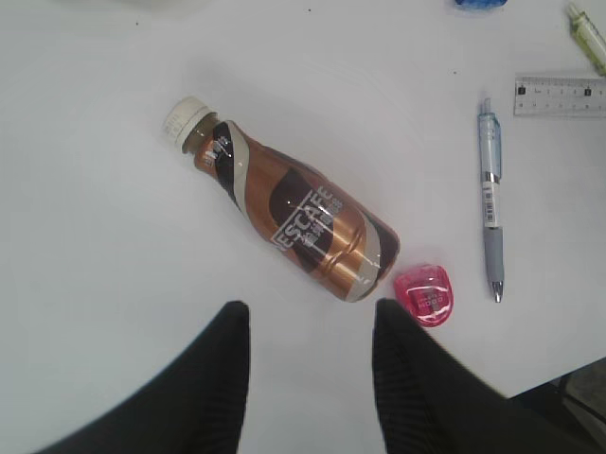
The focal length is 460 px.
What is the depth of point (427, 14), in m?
0.343
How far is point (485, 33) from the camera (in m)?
0.348
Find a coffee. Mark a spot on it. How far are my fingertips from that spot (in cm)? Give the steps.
Where the fingertips would meet: at (312, 334), depth ≈ 12.0 cm
Coffee: at (285, 213), depth ≈ 27.8 cm
Forward = object depth − fingertip depth = 27.8 − 12.0 = 15.8 cm
Right of the fingertips ≈ -1.3 cm
Down from the fingertips ≈ -3.1 cm
Straight-line distance = √(forward² + right² + down²) = √(15.8² + (-1.3)² + (-3.1)²) = 16.2 cm
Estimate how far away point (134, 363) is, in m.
0.322
